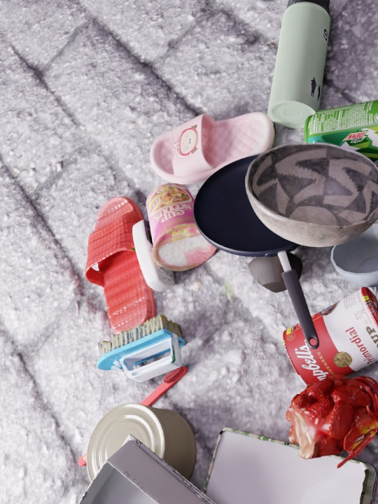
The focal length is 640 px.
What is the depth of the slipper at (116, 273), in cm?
100.5
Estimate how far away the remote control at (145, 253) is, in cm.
97.5
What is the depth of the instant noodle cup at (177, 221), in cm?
96.3
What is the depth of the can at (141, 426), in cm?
85.5
